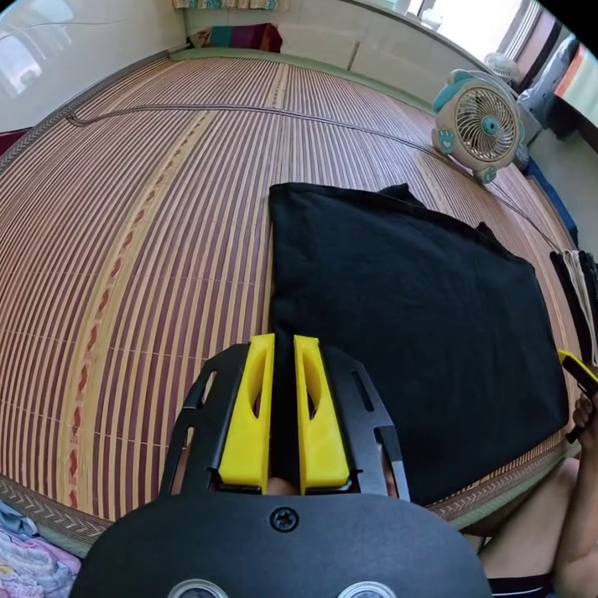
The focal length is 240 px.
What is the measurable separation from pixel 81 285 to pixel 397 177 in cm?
58.0

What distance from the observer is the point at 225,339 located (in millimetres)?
229

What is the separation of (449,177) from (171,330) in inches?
30.10

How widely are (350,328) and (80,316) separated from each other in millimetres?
310

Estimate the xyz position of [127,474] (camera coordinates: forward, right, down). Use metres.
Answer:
(0.141, -0.159, 0.159)

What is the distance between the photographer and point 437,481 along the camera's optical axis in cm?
20.8

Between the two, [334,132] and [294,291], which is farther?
[334,132]

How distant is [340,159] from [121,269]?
17.02 inches

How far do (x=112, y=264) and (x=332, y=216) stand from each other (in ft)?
0.952

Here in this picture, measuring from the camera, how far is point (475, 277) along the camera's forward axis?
360 millimetres

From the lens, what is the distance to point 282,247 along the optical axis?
278mm

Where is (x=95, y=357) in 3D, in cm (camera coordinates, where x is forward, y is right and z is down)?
(18.3, -21.2, 5.3)

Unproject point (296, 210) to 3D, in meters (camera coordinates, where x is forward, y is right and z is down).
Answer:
(0.308, -0.002, -0.119)

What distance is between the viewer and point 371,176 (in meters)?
0.429

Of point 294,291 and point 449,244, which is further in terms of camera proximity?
point 449,244

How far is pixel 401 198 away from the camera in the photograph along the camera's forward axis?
0.374 m

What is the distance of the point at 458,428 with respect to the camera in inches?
9.52

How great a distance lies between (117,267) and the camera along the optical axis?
0.237 m

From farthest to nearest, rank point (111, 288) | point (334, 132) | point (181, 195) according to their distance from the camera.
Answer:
point (334, 132) > point (181, 195) > point (111, 288)

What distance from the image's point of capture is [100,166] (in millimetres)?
316

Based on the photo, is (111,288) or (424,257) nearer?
(111,288)

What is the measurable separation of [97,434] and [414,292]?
1.328ft

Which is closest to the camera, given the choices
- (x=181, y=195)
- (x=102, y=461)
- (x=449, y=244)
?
(x=102, y=461)
